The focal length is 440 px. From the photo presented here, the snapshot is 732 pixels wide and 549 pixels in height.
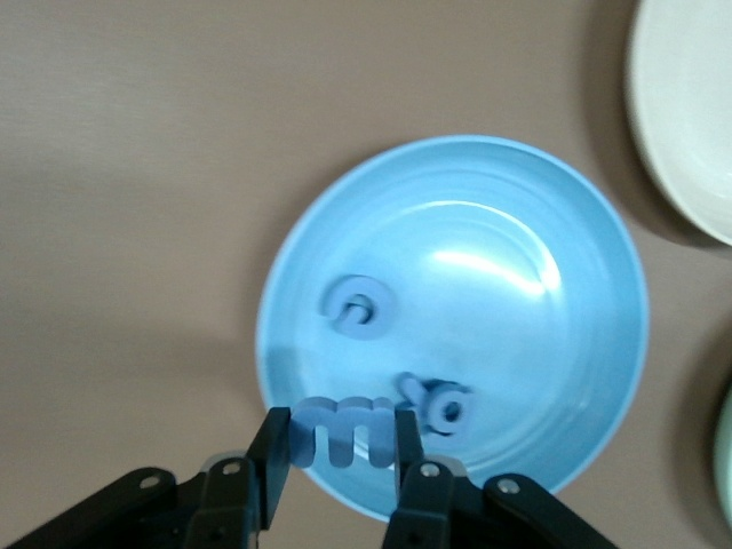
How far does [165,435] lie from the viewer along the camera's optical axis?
0.227m

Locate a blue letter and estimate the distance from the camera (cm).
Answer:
[341,430], 14.8 cm

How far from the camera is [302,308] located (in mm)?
216

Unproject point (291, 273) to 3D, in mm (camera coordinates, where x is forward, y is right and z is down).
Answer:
(204, -36, -2)

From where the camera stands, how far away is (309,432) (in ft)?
0.490

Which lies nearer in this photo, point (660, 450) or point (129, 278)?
point (129, 278)

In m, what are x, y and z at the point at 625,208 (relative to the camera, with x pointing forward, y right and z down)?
(0.248, 0.144, -0.040)

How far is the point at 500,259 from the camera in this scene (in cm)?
23.4

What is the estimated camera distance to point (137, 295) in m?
0.215

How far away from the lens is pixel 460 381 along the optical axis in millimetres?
240

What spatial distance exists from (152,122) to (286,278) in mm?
97

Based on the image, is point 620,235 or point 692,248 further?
point 692,248

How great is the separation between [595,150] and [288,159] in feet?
0.541

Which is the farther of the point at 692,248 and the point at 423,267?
the point at 692,248

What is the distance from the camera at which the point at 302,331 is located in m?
0.218

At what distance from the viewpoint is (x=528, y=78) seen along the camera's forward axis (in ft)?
0.753

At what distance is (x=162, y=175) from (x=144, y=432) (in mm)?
130

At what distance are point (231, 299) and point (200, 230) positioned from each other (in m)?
0.037
